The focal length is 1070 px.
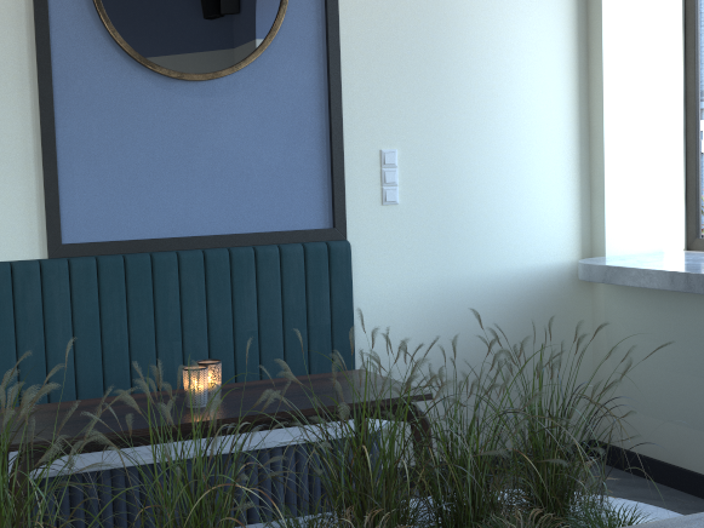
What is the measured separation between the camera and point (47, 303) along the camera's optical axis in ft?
13.5

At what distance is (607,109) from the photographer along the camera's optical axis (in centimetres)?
516

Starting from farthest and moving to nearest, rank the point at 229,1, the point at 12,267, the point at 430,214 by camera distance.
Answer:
the point at 430,214
the point at 229,1
the point at 12,267

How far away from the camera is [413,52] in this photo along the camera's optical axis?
4824mm

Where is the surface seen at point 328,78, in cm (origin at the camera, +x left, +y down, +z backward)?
(10, -80, -464)

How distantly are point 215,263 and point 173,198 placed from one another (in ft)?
1.05

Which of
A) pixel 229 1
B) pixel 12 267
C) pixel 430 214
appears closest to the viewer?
pixel 12 267

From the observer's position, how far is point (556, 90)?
516cm

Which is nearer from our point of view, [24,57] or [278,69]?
[24,57]

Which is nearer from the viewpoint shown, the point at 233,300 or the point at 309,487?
the point at 309,487

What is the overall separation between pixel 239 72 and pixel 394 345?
1399 millimetres

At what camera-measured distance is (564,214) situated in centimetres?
522

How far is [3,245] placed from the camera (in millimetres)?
4099

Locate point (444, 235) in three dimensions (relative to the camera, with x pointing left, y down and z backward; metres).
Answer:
(-0.41, -0.13, -4.94)

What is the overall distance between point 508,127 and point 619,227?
28.7 inches

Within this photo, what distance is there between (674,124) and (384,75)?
1.51m

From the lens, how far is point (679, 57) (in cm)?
532

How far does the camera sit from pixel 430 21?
4.85 m

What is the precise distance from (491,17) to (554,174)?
0.80 metres

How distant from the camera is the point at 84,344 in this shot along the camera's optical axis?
4.18 m

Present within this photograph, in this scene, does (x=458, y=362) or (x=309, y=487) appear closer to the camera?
(x=309, y=487)

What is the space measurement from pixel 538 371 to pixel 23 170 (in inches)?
93.4

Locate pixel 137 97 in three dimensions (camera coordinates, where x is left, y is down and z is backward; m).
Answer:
(0.87, -0.67, -4.30)
